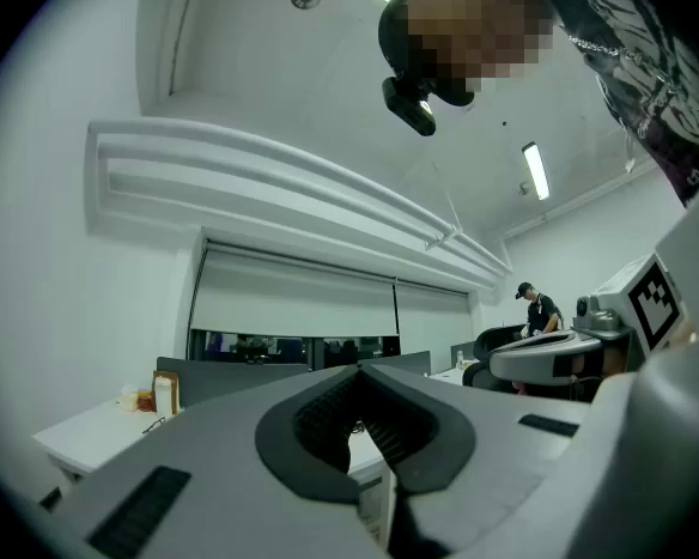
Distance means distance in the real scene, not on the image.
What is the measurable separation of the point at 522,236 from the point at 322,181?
3920mm

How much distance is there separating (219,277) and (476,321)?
341.9 centimetres

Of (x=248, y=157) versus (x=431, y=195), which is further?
(x=431, y=195)

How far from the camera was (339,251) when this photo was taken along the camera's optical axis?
4.739ft

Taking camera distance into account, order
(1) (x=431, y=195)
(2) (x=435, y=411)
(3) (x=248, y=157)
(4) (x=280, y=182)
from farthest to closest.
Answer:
(1) (x=431, y=195), (3) (x=248, y=157), (4) (x=280, y=182), (2) (x=435, y=411)

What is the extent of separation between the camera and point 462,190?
2397 millimetres

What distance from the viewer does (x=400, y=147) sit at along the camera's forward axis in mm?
1860

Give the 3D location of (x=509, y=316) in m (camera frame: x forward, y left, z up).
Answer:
(2.702, -3.029, -0.709)

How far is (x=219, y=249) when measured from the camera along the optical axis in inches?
45.19

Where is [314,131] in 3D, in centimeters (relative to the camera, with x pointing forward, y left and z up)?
(166.6, 40.6, 164.9)

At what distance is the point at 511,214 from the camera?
2735 millimetres

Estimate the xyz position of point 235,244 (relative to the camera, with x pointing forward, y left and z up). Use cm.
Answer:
(120.1, 84.0, 25.5)

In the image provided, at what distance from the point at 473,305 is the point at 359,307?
7.432 feet

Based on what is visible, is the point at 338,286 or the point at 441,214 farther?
the point at 441,214

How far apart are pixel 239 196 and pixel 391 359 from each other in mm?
1580

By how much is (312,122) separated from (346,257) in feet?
5.12

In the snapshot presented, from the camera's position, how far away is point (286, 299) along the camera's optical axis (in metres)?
1.33

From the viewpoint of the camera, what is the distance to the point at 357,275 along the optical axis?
169.6 cm

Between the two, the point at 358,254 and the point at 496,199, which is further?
the point at 496,199

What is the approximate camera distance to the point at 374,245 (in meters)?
1.66

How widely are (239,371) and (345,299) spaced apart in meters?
0.99

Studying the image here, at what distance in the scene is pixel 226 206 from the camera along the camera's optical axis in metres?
1.07

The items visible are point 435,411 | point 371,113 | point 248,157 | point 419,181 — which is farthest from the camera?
point 419,181
